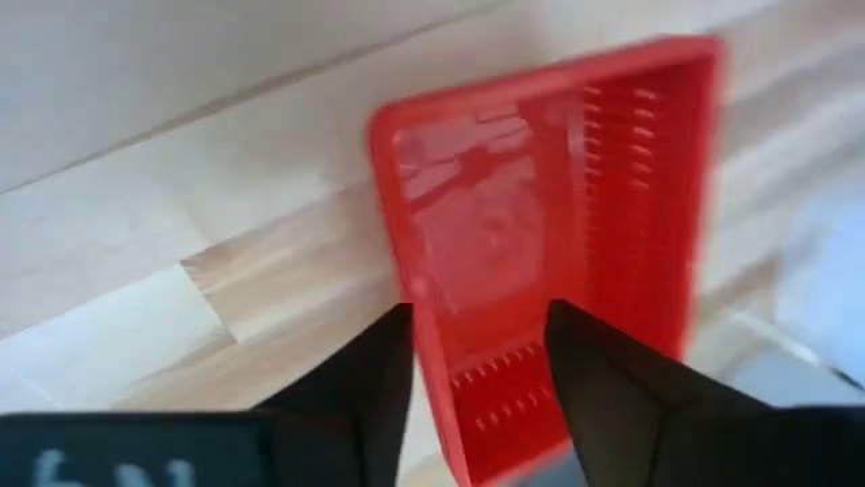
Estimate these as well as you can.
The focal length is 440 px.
How far away along the pointing direction is the red basket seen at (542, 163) from the gripper fingertips? I need it in centimeters. Leave out the unit.
=> 10.7
how much to move the arm left or right and up or down so it lines up with the red basket
I need it in centimeters.
=> 3.8 to the right, 2.0 up
